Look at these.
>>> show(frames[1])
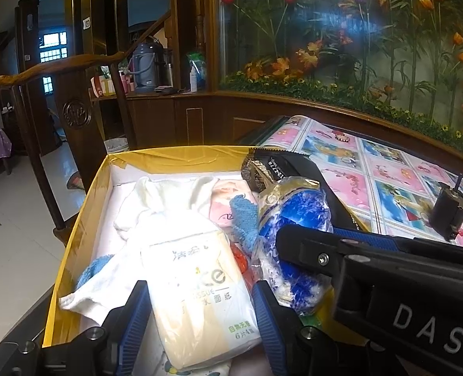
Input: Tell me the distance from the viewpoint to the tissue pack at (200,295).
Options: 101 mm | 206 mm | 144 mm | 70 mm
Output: 101 mm
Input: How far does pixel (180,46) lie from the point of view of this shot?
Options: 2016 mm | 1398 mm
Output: 1398 mm
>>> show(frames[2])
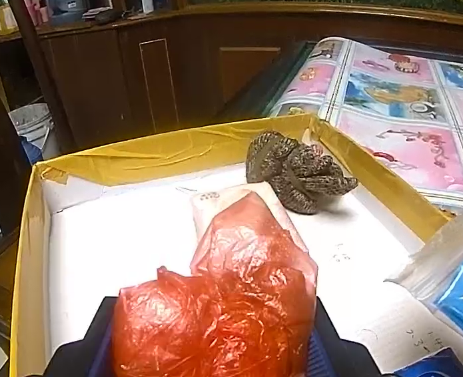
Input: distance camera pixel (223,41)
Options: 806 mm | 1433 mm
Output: 1433 mm
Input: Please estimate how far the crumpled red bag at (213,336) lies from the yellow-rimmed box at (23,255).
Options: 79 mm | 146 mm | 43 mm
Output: 146 mm
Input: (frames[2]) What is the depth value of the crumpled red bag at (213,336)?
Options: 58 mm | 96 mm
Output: 96 mm
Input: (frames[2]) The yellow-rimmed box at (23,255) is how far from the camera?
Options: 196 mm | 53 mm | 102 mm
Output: 196 mm
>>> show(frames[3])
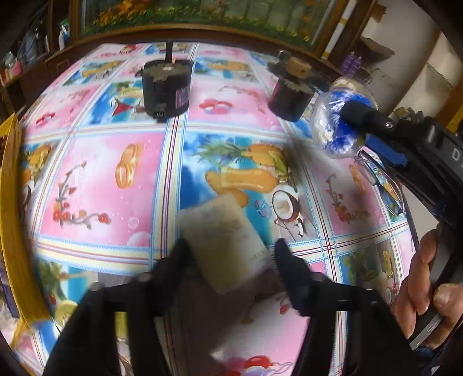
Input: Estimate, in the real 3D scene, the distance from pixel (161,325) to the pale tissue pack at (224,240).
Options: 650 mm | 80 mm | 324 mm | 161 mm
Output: 80 mm
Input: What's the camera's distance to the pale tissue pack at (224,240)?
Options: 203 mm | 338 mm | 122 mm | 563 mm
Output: 122 mm
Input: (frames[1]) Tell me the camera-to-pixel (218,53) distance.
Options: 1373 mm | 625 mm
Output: 1373 mm
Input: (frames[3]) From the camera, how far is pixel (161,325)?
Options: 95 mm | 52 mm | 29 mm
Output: 95 mm
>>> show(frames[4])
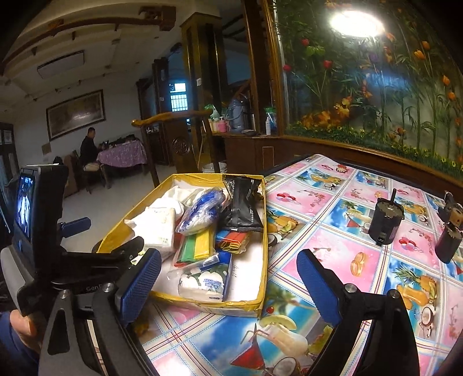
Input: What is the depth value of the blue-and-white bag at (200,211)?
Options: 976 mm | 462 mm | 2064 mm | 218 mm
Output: 218 mm
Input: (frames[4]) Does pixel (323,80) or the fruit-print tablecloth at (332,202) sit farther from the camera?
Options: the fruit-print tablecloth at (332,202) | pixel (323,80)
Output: pixel (323,80)
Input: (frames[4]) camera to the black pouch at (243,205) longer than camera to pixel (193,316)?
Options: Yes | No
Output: Yes
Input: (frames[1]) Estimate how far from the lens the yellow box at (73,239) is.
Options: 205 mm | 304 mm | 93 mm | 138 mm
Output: 138 mm
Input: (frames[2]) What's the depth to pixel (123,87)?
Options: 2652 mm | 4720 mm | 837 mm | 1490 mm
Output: 1490 mm
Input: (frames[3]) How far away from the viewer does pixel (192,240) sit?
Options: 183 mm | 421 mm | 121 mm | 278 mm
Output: 121 mm
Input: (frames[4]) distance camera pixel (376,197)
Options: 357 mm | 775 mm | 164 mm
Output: 357 mm
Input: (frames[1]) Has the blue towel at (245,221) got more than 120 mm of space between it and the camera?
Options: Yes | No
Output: Yes
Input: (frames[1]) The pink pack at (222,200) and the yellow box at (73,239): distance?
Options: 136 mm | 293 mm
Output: 136 mm
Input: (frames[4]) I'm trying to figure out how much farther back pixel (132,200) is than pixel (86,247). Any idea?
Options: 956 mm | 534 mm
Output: 956 mm
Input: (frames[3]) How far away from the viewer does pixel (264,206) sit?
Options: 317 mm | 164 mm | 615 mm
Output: 164 mm
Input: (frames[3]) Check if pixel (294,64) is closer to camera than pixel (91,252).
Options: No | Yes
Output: No
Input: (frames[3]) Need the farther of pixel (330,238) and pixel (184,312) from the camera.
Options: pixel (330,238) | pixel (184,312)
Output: pixel (330,238)
